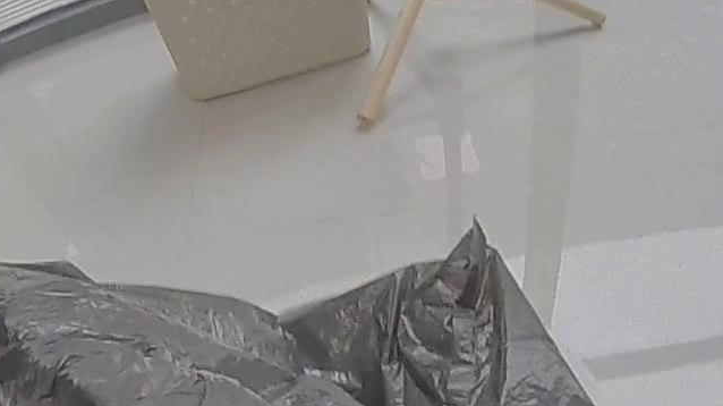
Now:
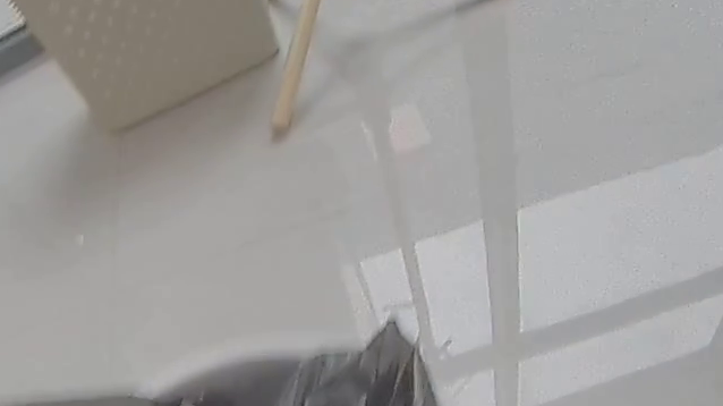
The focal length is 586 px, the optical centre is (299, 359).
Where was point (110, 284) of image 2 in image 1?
[182, 241]
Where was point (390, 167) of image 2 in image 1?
[469, 172]
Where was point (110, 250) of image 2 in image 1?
[185, 209]
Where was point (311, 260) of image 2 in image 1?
[385, 245]
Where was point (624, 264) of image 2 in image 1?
[681, 292]
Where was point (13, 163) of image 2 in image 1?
[90, 117]
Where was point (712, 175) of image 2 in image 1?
out of view
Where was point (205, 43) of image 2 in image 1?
[301, 30]
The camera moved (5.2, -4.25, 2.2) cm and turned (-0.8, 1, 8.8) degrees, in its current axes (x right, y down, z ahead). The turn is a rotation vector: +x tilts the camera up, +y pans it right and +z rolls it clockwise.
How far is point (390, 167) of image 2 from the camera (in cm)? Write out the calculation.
In image 1: (469, 172)
Lens distortion: too large to triangulate
Depth by eye ≈ 67.4 cm
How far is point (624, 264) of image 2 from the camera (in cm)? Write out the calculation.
In image 1: (681, 292)
Lens distortion: too large to triangulate
Depth by eye ≈ 51.3 cm
